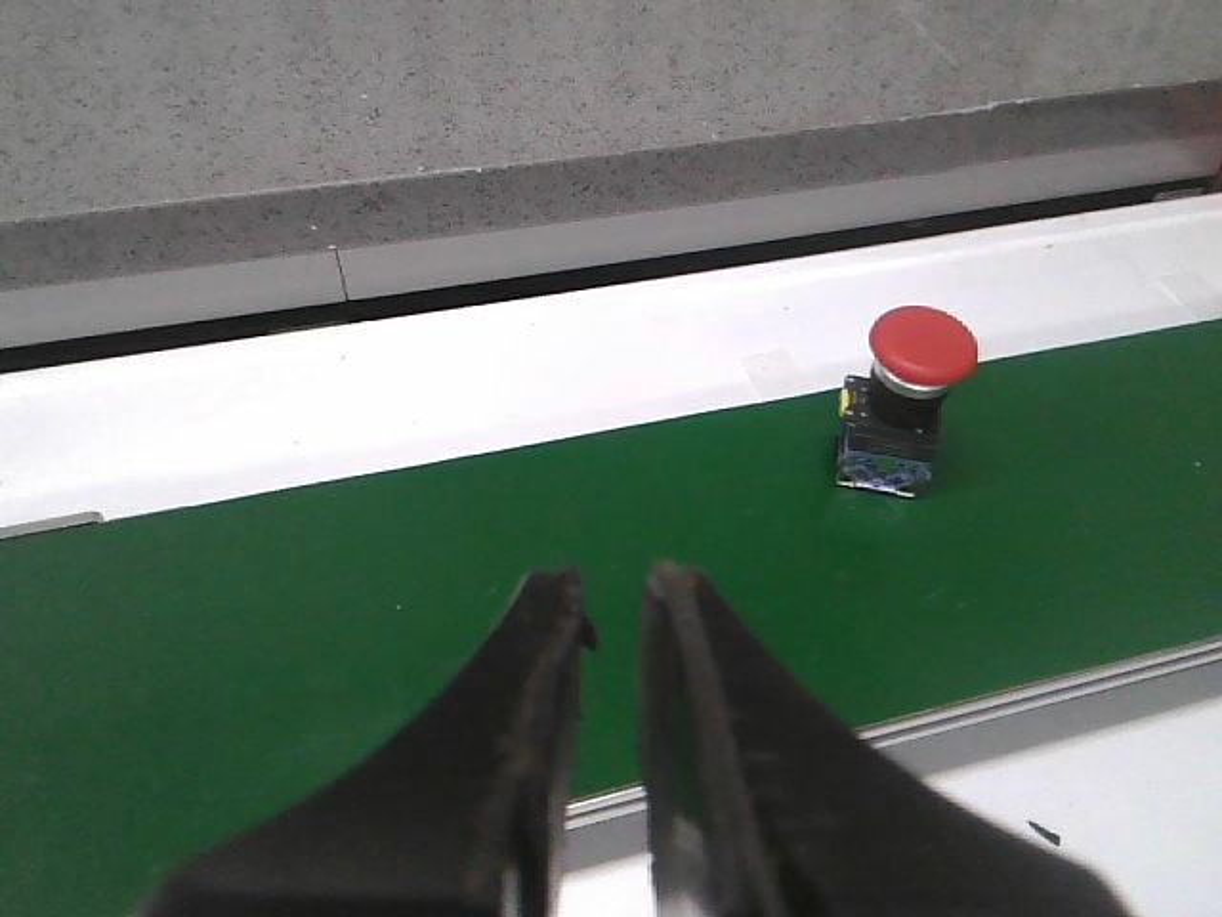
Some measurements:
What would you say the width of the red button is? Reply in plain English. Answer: Measured across, the red button comes to 3.7 centimetres.
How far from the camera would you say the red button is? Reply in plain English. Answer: The camera is separated from the red button by 33.7 centimetres.
